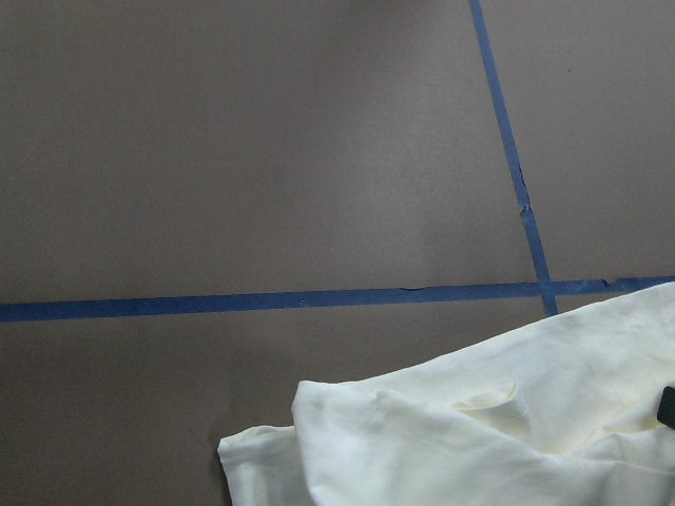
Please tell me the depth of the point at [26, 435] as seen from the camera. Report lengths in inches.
From the lens, the point at [26, 435] is about 9.7 in away.

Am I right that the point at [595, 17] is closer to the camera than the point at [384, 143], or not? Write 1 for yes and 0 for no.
0

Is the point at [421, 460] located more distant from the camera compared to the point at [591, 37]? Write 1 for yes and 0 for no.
0

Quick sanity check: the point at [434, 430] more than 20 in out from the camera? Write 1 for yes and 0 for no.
0

